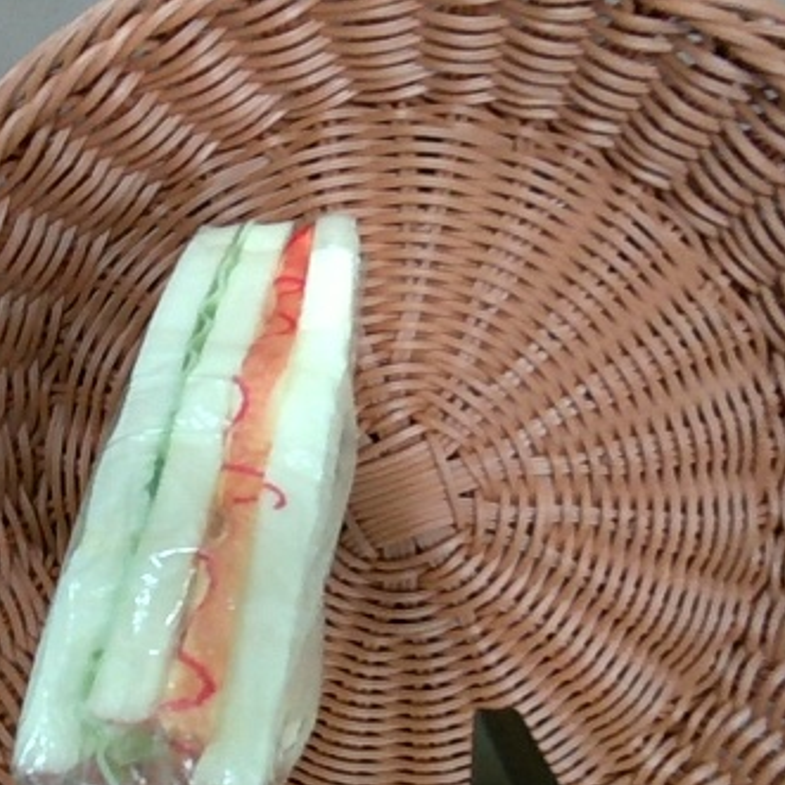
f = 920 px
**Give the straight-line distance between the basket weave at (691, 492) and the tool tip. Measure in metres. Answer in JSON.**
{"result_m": 0.163}

